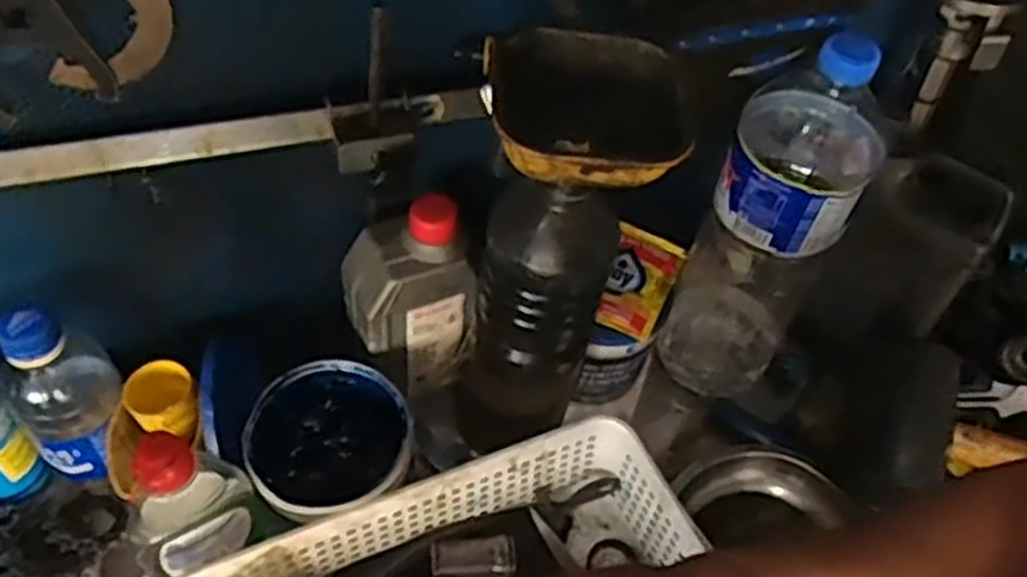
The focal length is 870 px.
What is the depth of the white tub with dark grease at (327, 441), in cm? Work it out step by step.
Opposite edges: (241, 440), (413, 440)
Real span ≈ 11.3 cm
Span in pixels = 413 - 241 = 172 px
Distance = focal length × real span / span in pixels = 870 × 11.3 / 172 = 57.2 cm
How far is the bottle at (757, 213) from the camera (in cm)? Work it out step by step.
Opposite edges: (868, 36), (674, 381)
Real span ≈ 26.9 cm
Span in pixels = √((868 - 674)² + (381 - 36)²) = 396 px
Distance = focal length × real span / span in pixels = 870 × 26.9 / 396 = 59.1 cm
